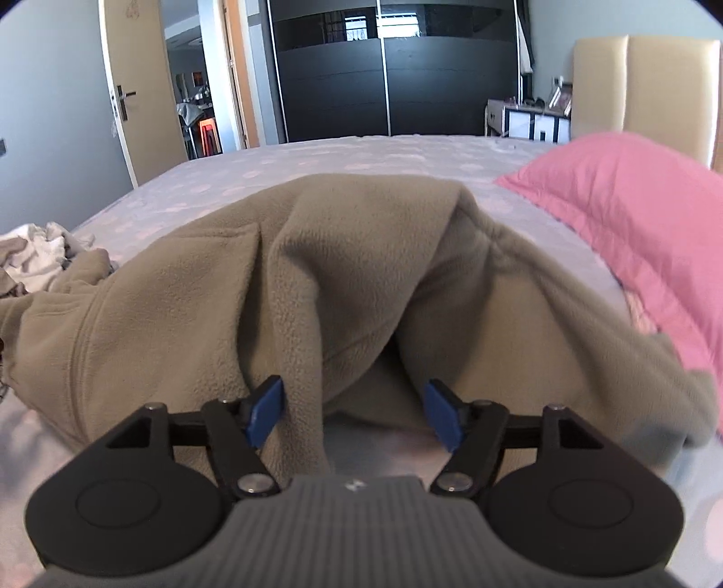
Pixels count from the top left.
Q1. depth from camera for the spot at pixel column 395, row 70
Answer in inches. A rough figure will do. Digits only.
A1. 73

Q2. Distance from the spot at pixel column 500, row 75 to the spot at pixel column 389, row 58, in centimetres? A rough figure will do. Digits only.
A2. 75

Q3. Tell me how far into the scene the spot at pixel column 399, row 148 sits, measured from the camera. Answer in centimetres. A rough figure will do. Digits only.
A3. 111

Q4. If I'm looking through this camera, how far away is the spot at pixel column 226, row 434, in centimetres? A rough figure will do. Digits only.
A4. 7

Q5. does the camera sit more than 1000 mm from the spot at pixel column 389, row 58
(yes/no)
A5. Yes

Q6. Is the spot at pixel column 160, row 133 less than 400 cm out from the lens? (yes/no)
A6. Yes

